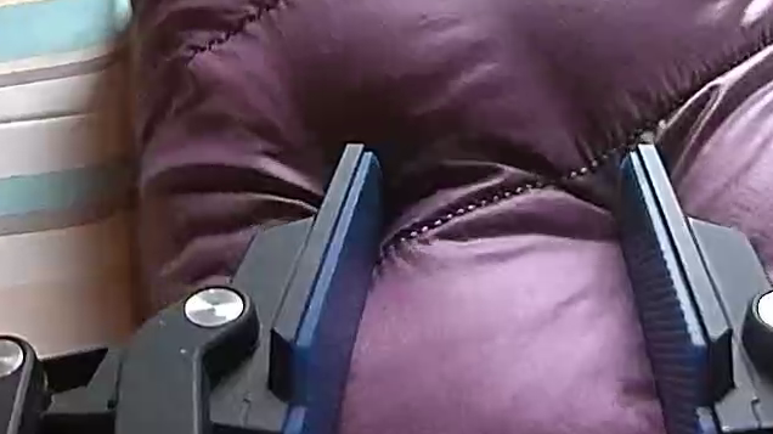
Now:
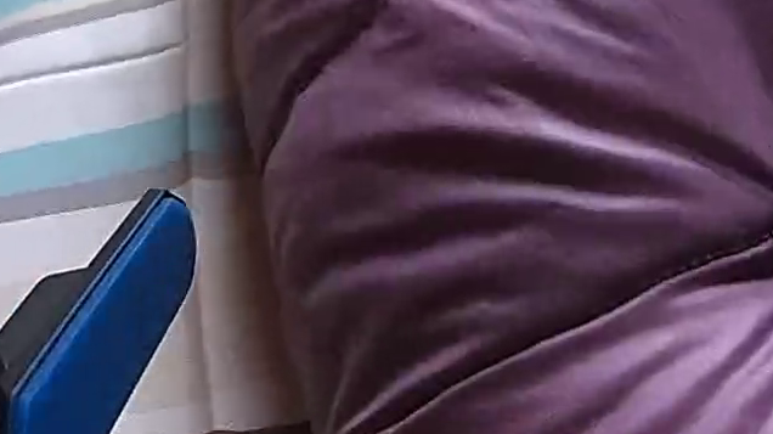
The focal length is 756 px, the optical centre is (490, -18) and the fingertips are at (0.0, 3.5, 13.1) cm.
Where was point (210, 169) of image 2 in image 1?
[112, 206]
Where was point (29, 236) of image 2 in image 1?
out of view
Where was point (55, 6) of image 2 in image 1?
out of view
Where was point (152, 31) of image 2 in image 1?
[76, 94]
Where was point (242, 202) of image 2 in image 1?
[129, 228]
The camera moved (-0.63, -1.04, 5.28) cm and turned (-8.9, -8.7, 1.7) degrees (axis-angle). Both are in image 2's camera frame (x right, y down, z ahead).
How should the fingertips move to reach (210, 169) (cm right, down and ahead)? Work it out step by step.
In image 1: (112, 206)
Lens distortion: too large to triangulate
Estimated depth ≈ 19.1 cm
Right of the camera ≈ -7.6 cm
Down from the camera ≈ 5.1 cm
From the fingertips = (right, down, depth) - fingertips = (-7.6, 5.1, 19.1) - (0.0, 3.5, 13.1) = (-7.6, 1.6, 6.0) cm
Between the fingers? no
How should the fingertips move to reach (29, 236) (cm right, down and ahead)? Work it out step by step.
In image 1: out of view, so can't triangulate
Estimated depth ≈ 17.3 cm
Right of the camera ≈ -12.8 cm
Down from the camera ≈ 7.1 cm
From the fingertips = (right, down, depth) - fingertips = (-12.8, 7.1, 17.3) - (0.0, 3.5, 13.1) = (-12.8, 3.6, 4.2) cm
Between the fingers? no
